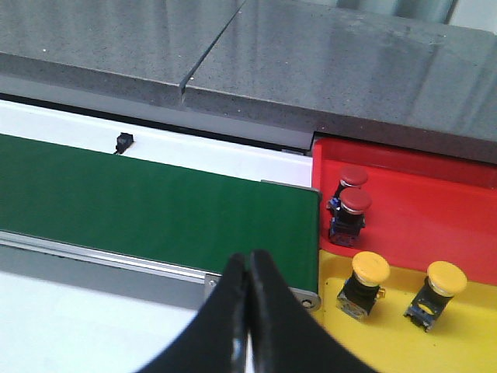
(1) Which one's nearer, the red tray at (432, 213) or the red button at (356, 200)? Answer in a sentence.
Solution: Of the red tray at (432, 213) and the red button at (356, 200), the camera is closer to the red button.
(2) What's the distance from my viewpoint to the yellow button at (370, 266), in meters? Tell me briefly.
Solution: The yellow button at (370, 266) sits 0.385 m from the camera.
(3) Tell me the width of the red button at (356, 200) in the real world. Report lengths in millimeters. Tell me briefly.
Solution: Measured across, the red button at (356, 200) comes to 37 mm.
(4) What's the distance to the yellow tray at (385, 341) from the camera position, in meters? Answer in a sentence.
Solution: In camera coordinates, the yellow tray at (385, 341) has a depth of 0.404 m.
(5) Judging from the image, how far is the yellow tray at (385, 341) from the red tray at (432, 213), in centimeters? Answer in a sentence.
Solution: The estimated distance from the red tray at (432, 213) to the yellow tray at (385, 341) is 24.2 cm.
